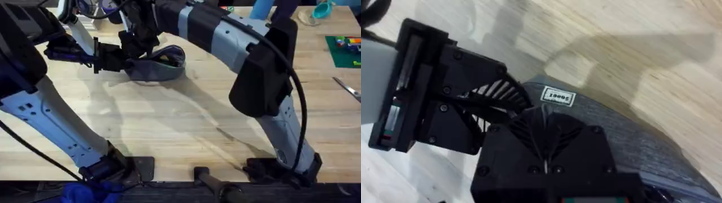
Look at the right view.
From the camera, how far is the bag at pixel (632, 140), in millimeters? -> About 206 millimeters.
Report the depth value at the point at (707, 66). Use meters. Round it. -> 0.23 meters from the camera.
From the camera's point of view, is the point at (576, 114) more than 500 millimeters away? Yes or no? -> no
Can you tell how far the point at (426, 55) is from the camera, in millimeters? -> It's 153 millimeters away.
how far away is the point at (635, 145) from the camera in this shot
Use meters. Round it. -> I'd estimate 0.20 meters.
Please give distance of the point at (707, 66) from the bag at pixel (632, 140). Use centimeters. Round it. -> I'd say 12 centimeters.
